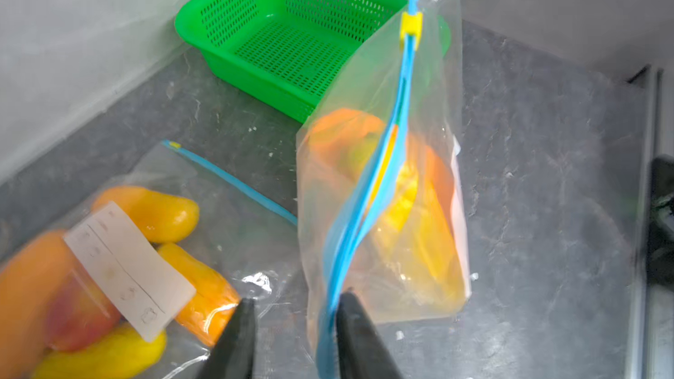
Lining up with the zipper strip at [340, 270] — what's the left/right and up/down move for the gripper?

Move 12 mm right and 21 mm up to align with the zipper strip at [340, 270].

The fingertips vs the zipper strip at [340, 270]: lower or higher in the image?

In the image, the fingertips appear lower than the zipper strip at [340, 270].

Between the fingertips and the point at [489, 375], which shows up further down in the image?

The point at [489, 375] is further down in the image.

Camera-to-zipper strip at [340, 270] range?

The depth is 85 mm.

